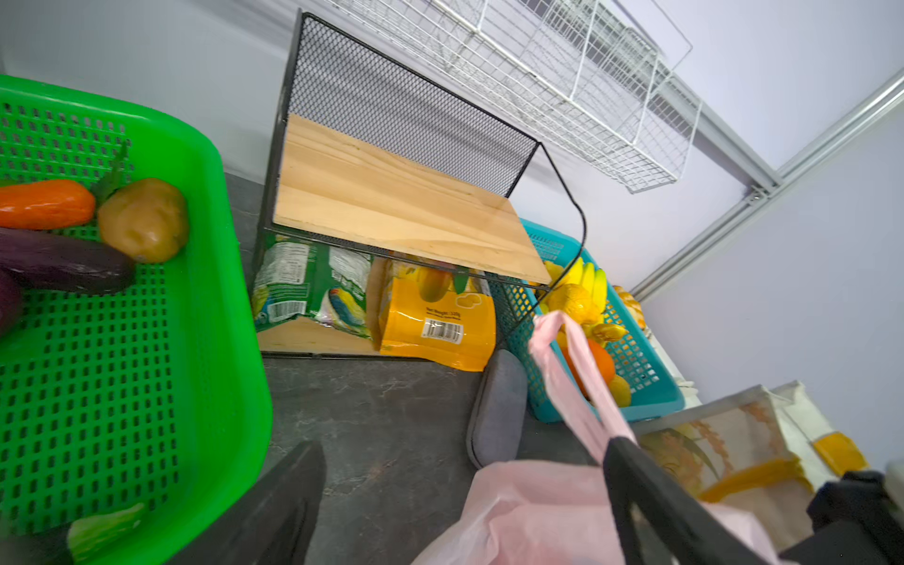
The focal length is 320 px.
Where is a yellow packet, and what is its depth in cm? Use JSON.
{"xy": [444, 330], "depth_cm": 35.7}
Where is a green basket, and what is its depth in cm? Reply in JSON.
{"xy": [136, 410], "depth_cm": 24.4}
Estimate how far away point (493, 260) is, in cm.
33.2
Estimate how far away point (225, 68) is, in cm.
39.5
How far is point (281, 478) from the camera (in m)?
0.078
